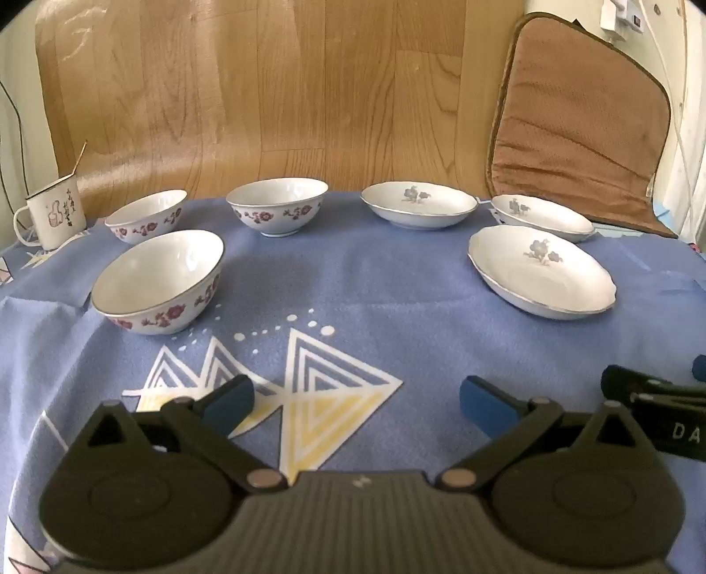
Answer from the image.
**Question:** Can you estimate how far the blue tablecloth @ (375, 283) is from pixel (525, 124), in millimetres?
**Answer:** Approximately 340 millimetres.

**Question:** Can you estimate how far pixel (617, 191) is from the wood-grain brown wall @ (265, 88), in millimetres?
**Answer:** Approximately 548 millimetres.

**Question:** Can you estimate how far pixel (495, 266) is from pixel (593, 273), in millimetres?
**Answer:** Approximately 80 millimetres.

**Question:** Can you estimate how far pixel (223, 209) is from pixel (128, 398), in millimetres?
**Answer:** Approximately 240 millimetres.

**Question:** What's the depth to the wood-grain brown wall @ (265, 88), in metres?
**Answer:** Maybe 0.337 metres.

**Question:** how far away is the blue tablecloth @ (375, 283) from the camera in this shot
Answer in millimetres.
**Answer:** 211 millimetres or so.

